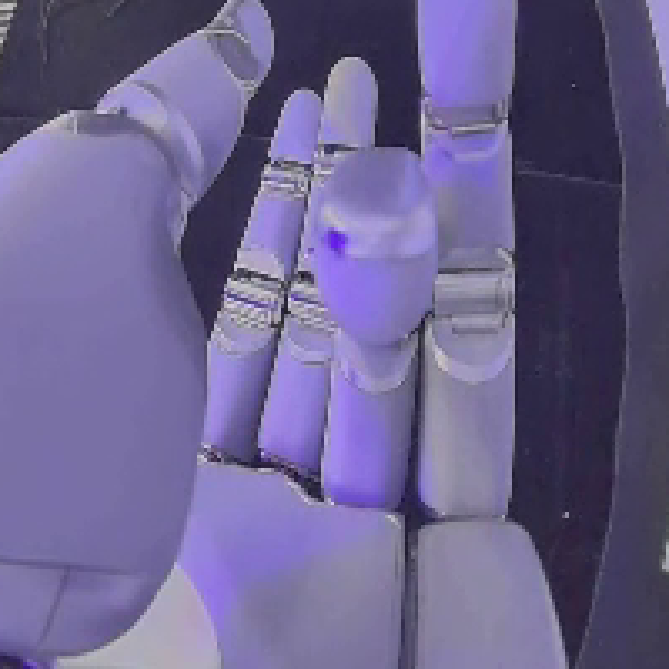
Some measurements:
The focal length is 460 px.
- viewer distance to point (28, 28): 84.2 centimetres.
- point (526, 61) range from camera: 84.0 centimetres.
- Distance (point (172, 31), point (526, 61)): 75.0 centimetres.
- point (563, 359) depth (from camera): 77.1 centimetres.
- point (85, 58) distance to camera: 82.5 centimetres.
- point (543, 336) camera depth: 77.6 centimetres.
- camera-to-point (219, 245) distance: 76.4 centimetres.
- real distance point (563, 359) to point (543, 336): 4.8 centimetres.
